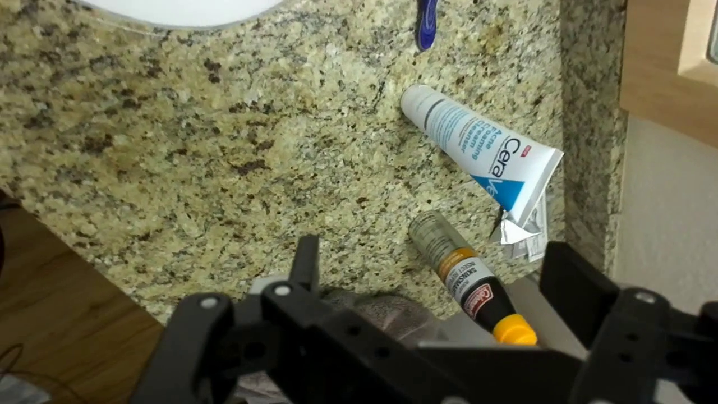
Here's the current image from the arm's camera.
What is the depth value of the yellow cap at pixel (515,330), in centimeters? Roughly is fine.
38 centimetres or so.
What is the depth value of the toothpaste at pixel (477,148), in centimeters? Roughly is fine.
32 centimetres or so.
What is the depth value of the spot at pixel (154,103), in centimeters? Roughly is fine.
35 centimetres or so.
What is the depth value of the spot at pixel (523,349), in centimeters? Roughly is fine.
10 centimetres or so.
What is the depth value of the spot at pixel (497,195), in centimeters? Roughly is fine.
31 centimetres or so.
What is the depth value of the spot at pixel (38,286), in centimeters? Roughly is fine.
134 centimetres or so.
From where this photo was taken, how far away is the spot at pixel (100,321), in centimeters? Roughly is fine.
150 centimetres, roughly.
